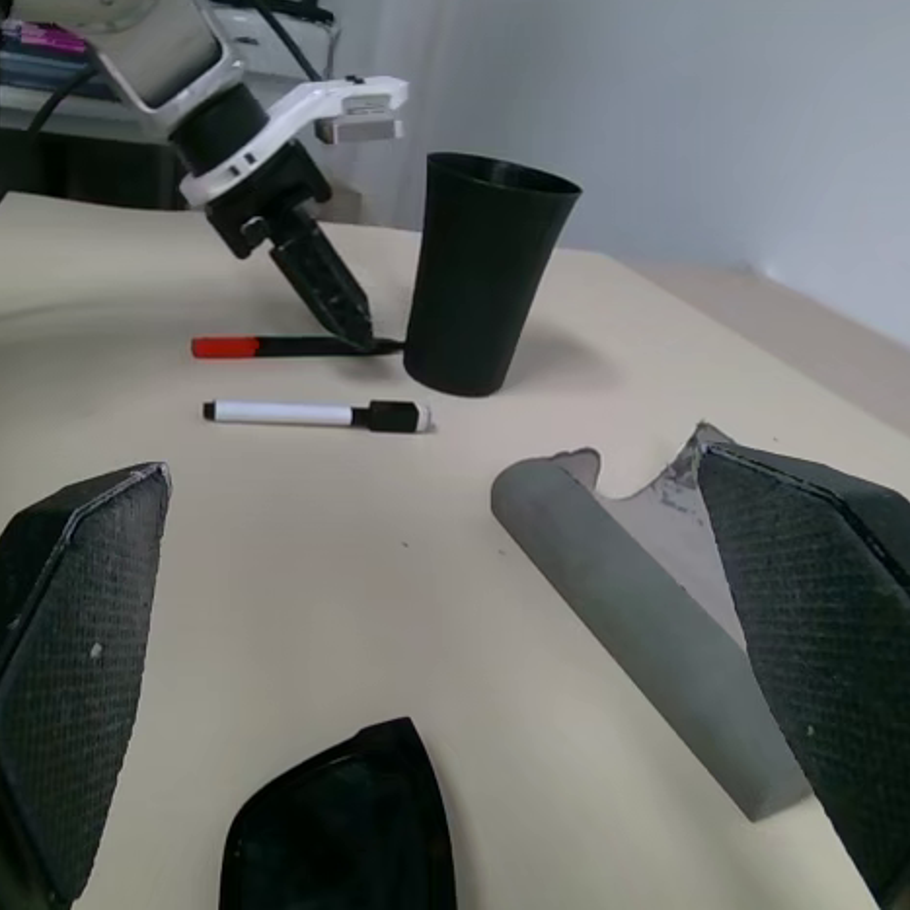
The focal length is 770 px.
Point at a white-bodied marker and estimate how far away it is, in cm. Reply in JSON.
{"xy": [384, 414], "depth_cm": 37.2}
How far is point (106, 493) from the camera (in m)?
0.083
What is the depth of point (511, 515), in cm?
31.1
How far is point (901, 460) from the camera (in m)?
0.464
